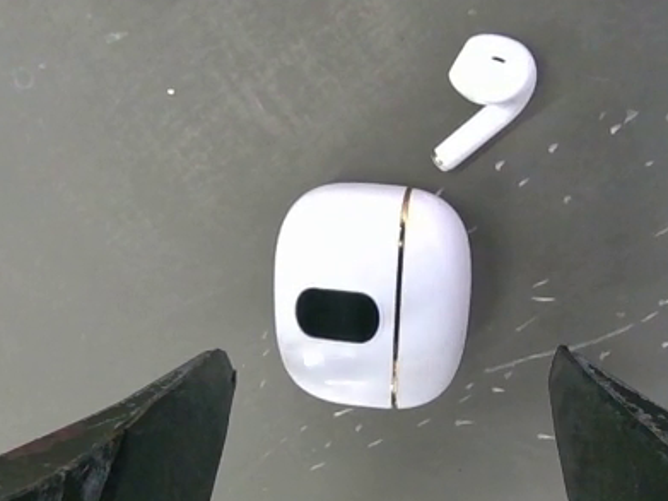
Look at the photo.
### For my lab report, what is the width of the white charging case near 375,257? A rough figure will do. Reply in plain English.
Best guess: 4 centimetres.

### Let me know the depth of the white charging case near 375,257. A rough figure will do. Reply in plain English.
Around 14 centimetres.

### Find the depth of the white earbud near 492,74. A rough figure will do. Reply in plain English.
14 centimetres from the camera.

